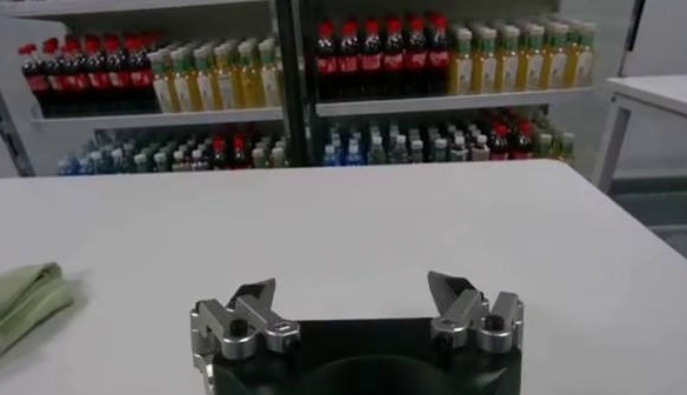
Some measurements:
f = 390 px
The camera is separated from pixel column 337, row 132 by 1.49 metres.
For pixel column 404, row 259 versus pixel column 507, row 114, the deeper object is pixel column 507, row 114.
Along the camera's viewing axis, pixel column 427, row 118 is 1.50 metres out.
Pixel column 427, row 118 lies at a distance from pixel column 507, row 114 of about 0.28 metres.
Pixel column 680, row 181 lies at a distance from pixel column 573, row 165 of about 1.28 metres.
